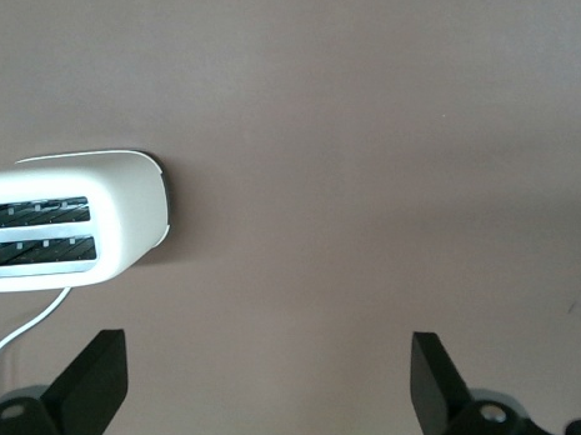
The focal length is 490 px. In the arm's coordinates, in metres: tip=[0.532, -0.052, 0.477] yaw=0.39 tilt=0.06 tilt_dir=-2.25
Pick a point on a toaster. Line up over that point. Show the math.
Toaster: pixel (46, 223)
Spot straight below the gripper: (309, 182)
Offset right in the picture ≈ -0.281 m
Offset up in the picture ≈ -0.024 m
Picture right, in the arm's axes = (cos(yaw), sin(yaw)) = (cos(0.39), sin(0.39)) = (0.925, 0.380)
Picture up, in the arm's axes = (-sin(yaw), cos(yaw)) = (-0.380, 0.925)
Move = offset right × picture right + offset up × picture up = -0.281 × (0.925, 0.380) + (-0.024) × (-0.380, 0.925) = (-0.251, -0.129) m
Target = tip + move = (0.532, -0.052) + (-0.251, -0.129) = (0.281, -0.181) m
Length of the move = √((-0.251)² + (-0.129)²) = 0.282 m
Lined up already (within 0.02 m)? 0.282 ≥ 0.02, so no
